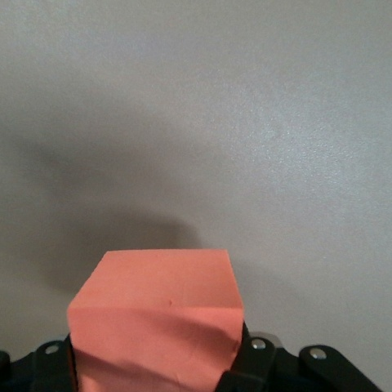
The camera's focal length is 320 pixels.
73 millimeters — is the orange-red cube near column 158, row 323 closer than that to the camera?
No
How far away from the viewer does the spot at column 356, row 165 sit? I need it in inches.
8.1 inches
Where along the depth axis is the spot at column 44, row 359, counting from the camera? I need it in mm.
104 millimeters
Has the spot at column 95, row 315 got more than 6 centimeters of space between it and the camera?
Yes
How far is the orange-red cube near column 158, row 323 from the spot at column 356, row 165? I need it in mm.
165 millimeters
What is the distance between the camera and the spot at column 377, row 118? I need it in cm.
20.0 centimeters
